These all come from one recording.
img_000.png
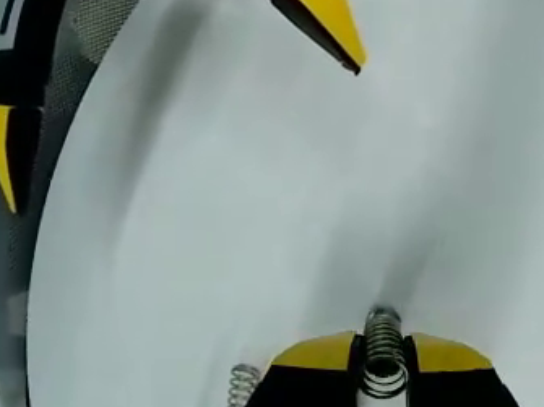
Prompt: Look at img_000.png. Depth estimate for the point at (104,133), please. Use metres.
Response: 0.225 m

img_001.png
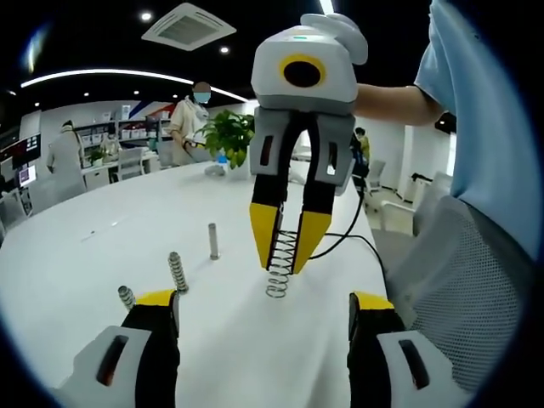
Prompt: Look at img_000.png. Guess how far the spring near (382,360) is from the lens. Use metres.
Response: 0.099 m

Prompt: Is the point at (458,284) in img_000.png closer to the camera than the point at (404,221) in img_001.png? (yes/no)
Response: yes

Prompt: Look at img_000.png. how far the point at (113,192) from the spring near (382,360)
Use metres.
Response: 0.191 m

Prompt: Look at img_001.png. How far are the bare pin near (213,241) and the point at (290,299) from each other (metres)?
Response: 0.139 m

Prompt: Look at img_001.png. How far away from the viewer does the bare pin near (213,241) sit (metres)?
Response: 0.260 m

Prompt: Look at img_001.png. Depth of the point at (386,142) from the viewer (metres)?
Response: 3.966 m

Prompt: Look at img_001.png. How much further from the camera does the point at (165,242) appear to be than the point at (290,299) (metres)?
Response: 0.097 m

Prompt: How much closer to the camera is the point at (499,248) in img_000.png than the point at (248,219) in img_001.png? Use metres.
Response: 0.283 m

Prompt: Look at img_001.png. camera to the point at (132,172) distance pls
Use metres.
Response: 2.295 m

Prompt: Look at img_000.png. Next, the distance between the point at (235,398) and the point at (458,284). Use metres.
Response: 0.133 m

